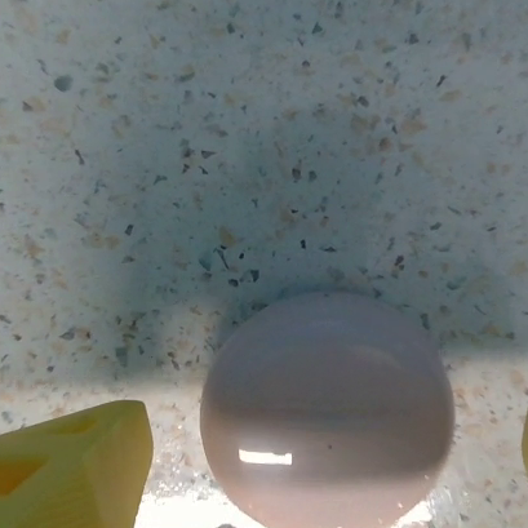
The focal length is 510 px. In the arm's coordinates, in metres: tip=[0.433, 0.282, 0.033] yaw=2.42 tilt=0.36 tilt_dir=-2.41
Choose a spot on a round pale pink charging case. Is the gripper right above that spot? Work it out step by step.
Round pale pink charging case: pixel (327, 406)
Going straight down, the gripper lands at: (335, 425)
Gap right in the picture ≈ -0.002 m
Gap up in the picture ≈ 0.004 m
Picture right, in the arm's axes = (cos(yaw), sin(yaw)) = (cos(2.42), sin(2.42)) = (-0.751, 0.661)
Picture up, in the arm's axes = (-sin(yaw), cos(yaw)) = (-0.661, -0.751)
Move = gap right × picture right + gap up × picture up = -0.002 × (-0.751, 0.661) + 0.004 × (-0.661, -0.751) = (-0.001, -0.004) m
Target = tip + move = (0.433, 0.282) + (-0.001, -0.004) = (0.432, 0.278) m
Distance to move = √((-0.001)² + (-0.004)²) = 0.004 m
Lined up (within 0.02 m)? 0.004 < 0.02, so yes
